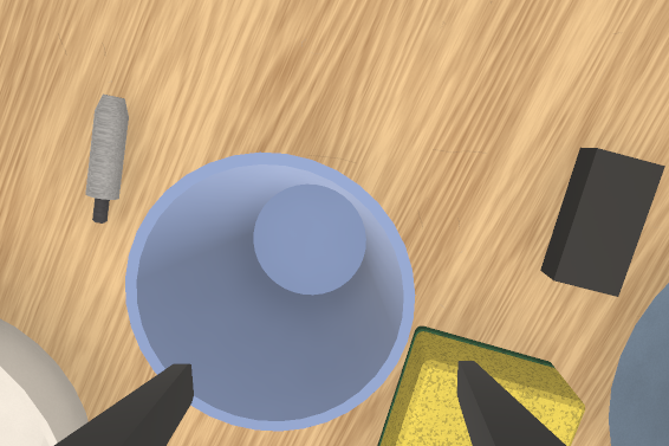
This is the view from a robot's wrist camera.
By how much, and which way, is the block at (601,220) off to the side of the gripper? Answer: 102 millimetres to the right.
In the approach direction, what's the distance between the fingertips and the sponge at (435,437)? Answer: Approximately 66 millimetres.
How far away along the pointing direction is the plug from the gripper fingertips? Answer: Approximately 99 millimetres.
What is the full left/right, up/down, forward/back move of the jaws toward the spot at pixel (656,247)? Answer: 135 millimetres to the right, then 5 millimetres up, then 106 millimetres forward.
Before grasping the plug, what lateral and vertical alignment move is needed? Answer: 93 millimetres to the left, then 46 millimetres up.
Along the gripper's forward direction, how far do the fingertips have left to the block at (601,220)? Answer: Approximately 90 millimetres.
